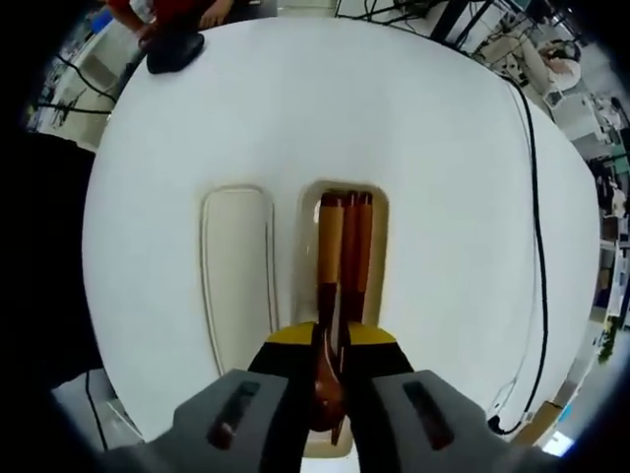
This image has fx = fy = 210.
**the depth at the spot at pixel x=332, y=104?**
I'd say 142 mm.

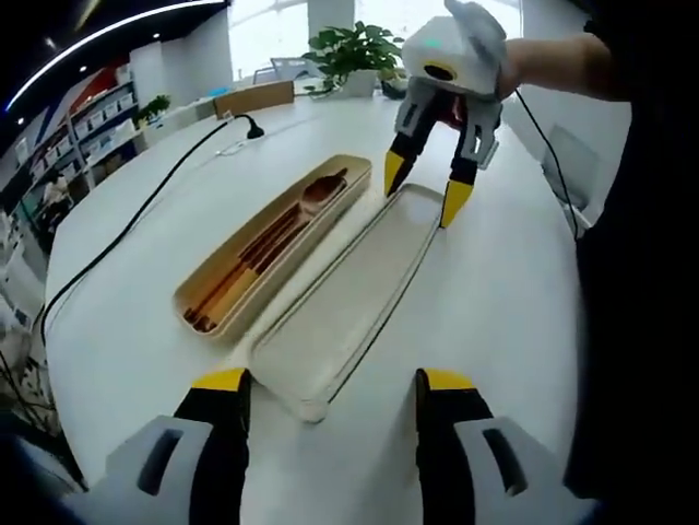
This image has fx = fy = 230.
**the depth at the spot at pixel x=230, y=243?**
I'd say 167 mm.

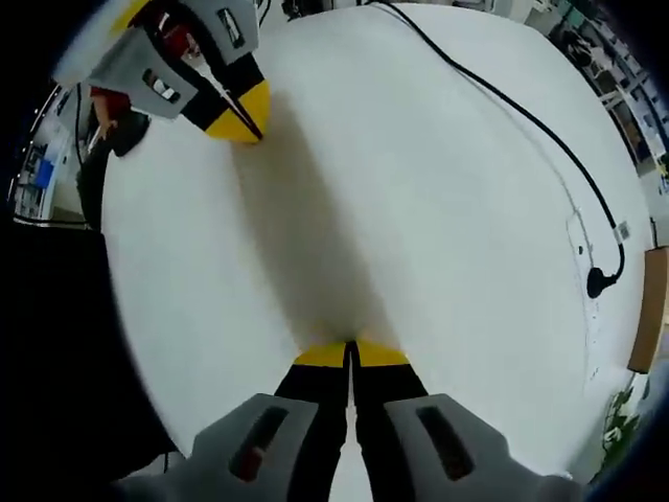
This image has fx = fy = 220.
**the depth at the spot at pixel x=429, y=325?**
I'd say 146 mm.

